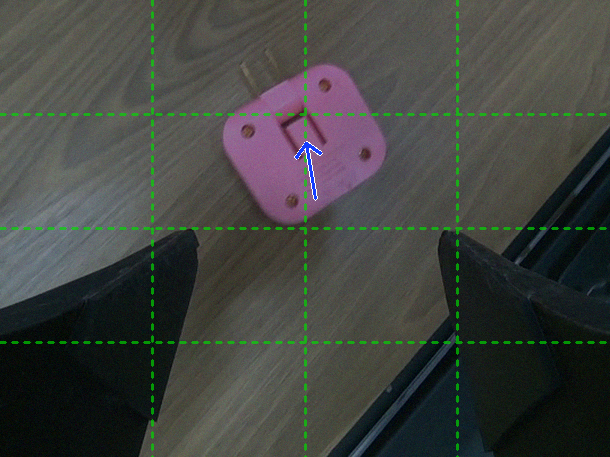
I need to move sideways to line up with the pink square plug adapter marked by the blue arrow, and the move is 0.7 cm to the left.
